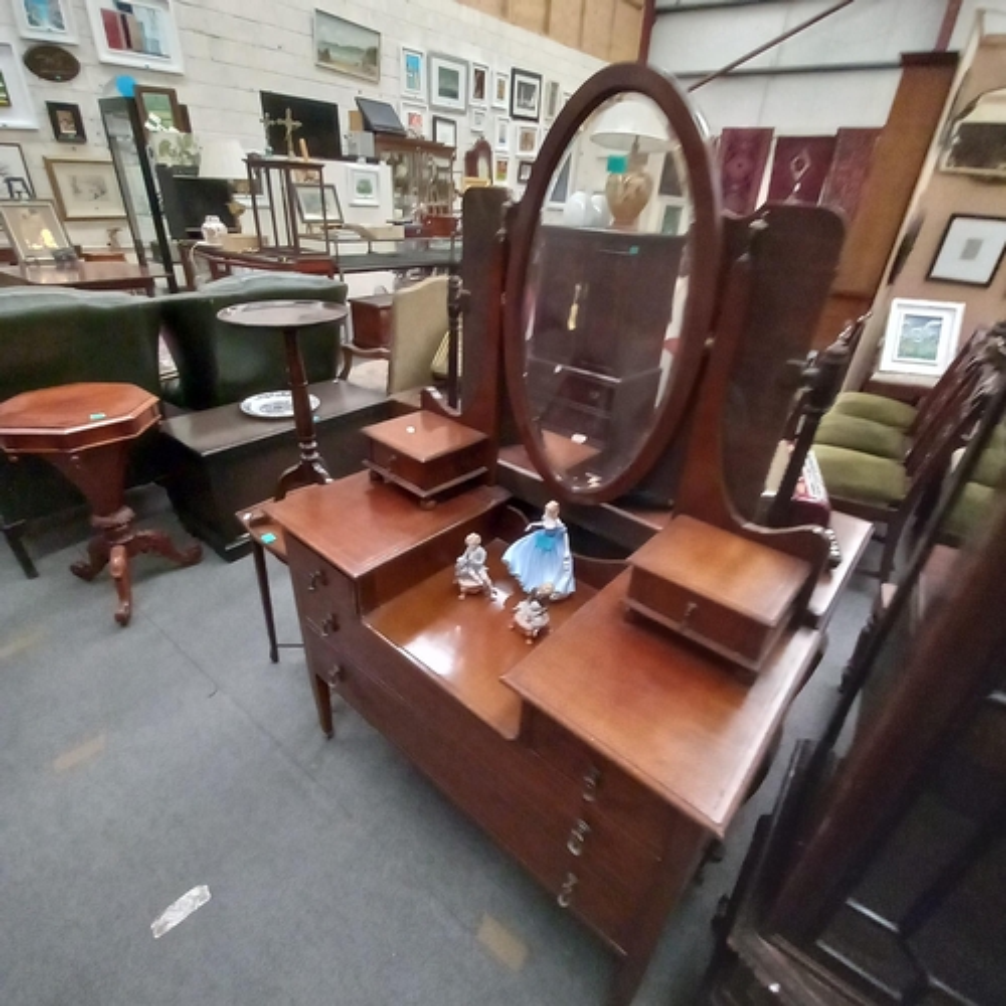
Q1. Can you estimate how long the decorative plate is?
A1. Around 0.283 m.

Q2. In terms of depth, which comes first from the camera: the small wooden trinket box at <717, 588> or the small porcelain figurine at <544, 556>?
A2. The small wooden trinket box.

Q3. What is the real-world size of the mirror frame at <697, 272> at its longest?
A3. Around 0.650 m.

Q4. Which is closer to the camera if you compare the decorative plate and the mirror frame at <697, 272>?
A4. The mirror frame.

Q5. Can you tell me whether the oval swing mirror or the tall turned wood stand at <294, 371> is closer to the camera?
A5. The oval swing mirror.

Q6. Estimate the physical length of the oval swing mirror from the picture.
A6. Around 0.742 m.

Q7. In the real world, how wide is the small porcelain figurine at <544, 556>?
A7. Around 0.129 m.

